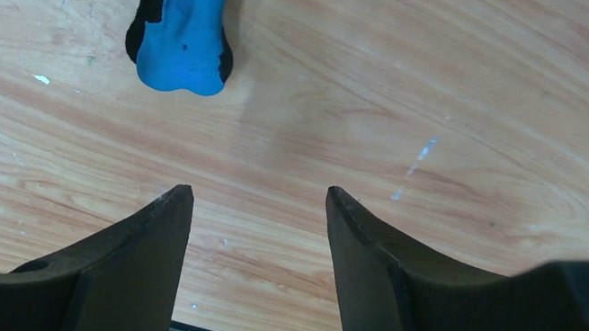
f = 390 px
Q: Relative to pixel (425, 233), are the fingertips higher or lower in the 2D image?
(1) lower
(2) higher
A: (2) higher
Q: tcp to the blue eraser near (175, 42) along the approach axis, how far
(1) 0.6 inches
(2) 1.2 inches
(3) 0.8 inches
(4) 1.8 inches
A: (4) 1.8 inches
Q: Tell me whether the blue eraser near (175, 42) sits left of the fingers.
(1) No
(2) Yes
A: (2) Yes
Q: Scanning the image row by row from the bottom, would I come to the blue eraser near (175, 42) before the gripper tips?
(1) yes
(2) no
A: (2) no
